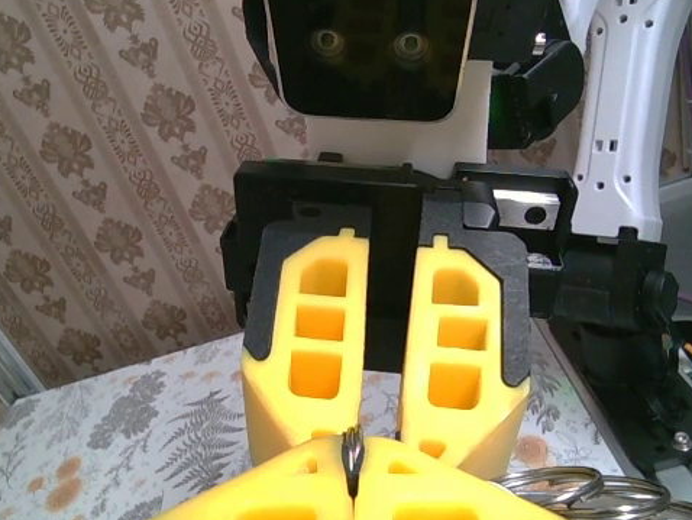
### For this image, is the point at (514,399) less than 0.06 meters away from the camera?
no

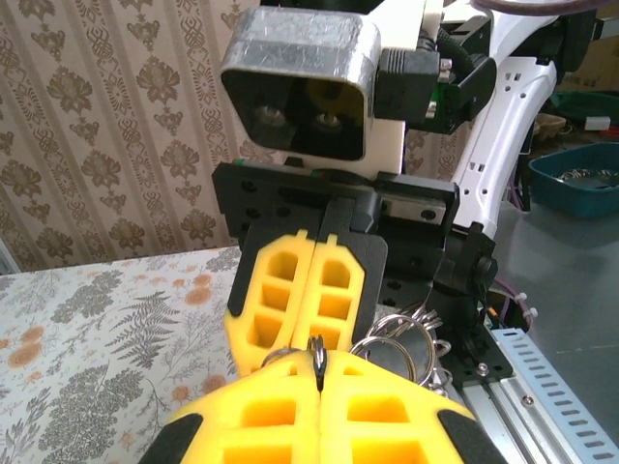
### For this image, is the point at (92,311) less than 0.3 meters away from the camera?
no

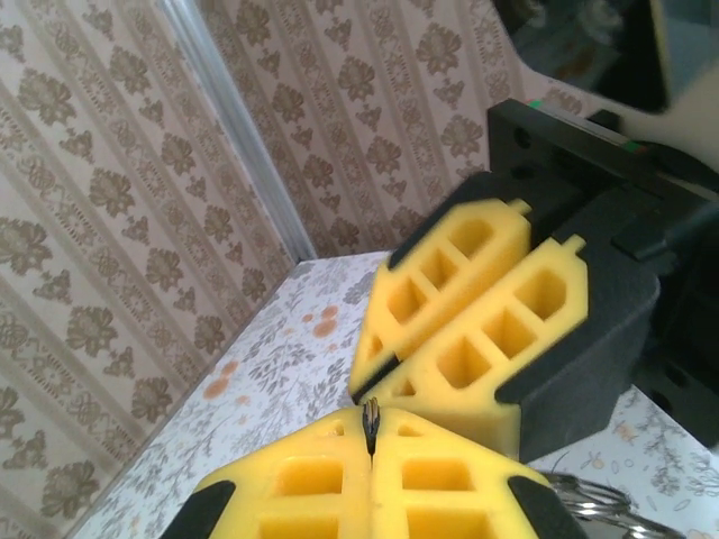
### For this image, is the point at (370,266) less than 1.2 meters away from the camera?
yes

